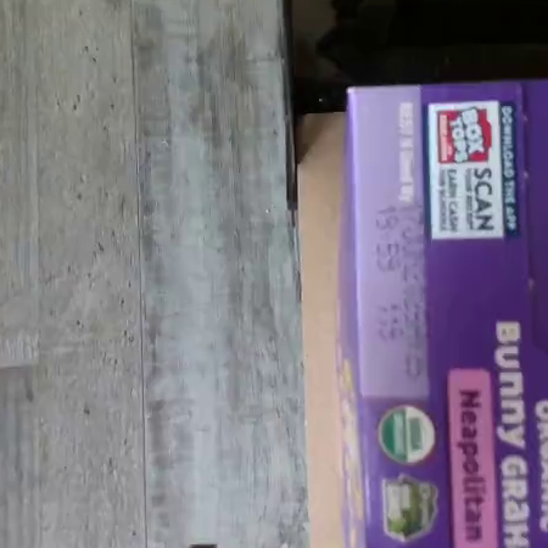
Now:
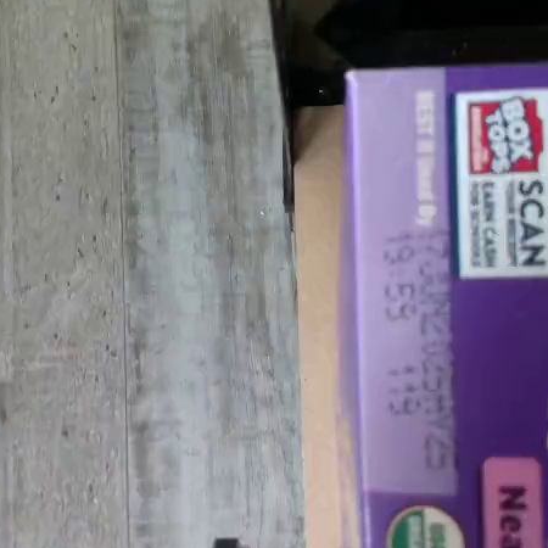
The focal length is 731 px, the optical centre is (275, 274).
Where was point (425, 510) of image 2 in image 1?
[406, 409]
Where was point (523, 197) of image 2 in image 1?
[477, 180]
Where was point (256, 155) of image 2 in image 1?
[261, 157]
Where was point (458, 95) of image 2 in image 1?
[430, 106]
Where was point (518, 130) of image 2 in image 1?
[473, 131]
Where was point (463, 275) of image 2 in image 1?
[434, 237]
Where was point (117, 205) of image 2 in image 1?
[134, 203]
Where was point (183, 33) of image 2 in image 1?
[194, 47]
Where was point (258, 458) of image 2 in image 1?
[264, 434]
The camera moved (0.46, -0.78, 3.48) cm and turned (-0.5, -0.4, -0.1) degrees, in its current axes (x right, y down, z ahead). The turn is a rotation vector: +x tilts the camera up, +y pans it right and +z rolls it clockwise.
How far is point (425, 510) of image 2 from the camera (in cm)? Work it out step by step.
Match in image 1: (406, 409)
Lens distortion: small
Without the rotation = (406, 409) rotated by (0.5, 0.4, 0.1) degrees = (411, 403)
Disparity in y = 403 − 510 = -107 px
Pixels from centre = 403 − 274 = 129 px
Depth = (focal length × move down − pixels from centre × move ahead) ÷ disparity = (731 × (-0.78) − 129 × 3.48) ÷ (-107) = (-570.18 − 448.92) ÷ (-107) = -1019.1 ÷ (-107) = 9.5 cm
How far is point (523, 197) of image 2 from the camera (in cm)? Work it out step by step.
Match in image 1: (477, 180)
Lens distortion: small
Without the rotation = (477, 180) rotated by (0.5, 0.4, 0.1) degrees = (483, 174)
Disparity in x = 483 − 523 = -40 px
Pixels from centre = 483 − 275 = 208 px
Depth = (focal length × move right − pixels from centre × move ahead) ÷ disparity = (731 × 0.46 − 208 × 3.48) ÷ (-40) = (336.26 − 723.84) ÷ (-40) = -387.58 ÷ (-40) = 9.7 cm
